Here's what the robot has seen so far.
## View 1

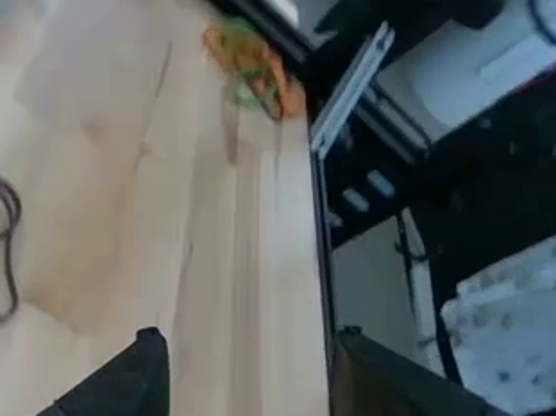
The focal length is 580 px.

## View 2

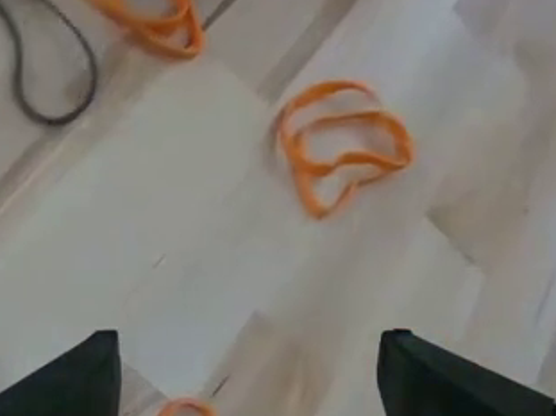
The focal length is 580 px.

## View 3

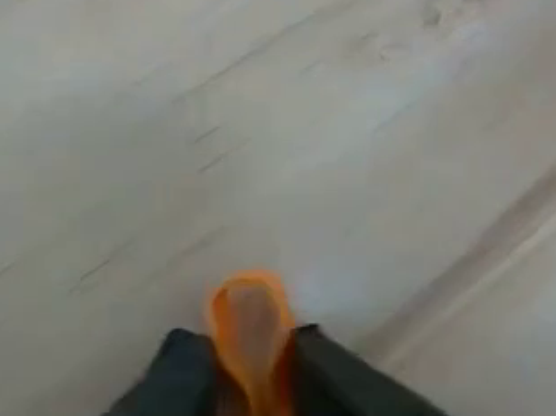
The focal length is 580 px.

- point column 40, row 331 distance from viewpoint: 8.6 cm
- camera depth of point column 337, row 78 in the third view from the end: 65.8 cm
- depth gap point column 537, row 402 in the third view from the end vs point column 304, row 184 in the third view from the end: 157.6 cm
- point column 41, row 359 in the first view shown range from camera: 25.4 cm
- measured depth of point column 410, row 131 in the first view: 83.3 cm
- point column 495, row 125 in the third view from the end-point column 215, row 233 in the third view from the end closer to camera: Point column 215, row 233 in the third view from the end
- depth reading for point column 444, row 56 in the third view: 9.7 cm
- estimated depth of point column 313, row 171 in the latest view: 9.4 cm
